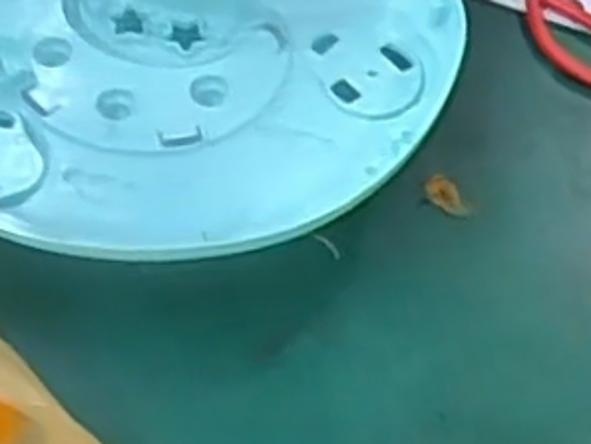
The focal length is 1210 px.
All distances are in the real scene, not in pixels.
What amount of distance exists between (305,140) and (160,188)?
83 millimetres

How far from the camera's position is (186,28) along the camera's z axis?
0.680 m

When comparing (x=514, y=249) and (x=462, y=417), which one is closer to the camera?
(x=462, y=417)

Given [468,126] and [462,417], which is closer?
[462,417]

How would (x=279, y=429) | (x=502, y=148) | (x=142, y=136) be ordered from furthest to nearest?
(x=502, y=148), (x=142, y=136), (x=279, y=429)

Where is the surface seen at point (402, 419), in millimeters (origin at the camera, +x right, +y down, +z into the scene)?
(51, 93, 578)

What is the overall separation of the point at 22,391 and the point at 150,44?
0.233 meters

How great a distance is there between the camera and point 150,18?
0.680 metres

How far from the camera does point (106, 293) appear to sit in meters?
0.600

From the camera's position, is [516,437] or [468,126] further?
[468,126]

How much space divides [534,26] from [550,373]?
253 millimetres

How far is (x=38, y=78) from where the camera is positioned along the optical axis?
2.079ft

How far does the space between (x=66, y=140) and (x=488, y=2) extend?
302 mm

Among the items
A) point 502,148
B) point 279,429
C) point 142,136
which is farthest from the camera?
point 502,148

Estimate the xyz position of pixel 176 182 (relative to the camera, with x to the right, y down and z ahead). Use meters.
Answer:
(-0.060, -0.020, 0.612)

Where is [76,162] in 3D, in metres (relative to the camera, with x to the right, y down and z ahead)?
(-0.111, -0.030, 0.615)

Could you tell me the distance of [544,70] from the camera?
2.416 ft

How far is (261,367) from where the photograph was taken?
0.587 metres

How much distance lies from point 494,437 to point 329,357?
8.6 centimetres

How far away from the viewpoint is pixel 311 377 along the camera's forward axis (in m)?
0.586

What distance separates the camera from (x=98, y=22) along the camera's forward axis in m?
0.679

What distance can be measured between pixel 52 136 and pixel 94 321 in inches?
3.98

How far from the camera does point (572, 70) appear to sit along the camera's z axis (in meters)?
0.744
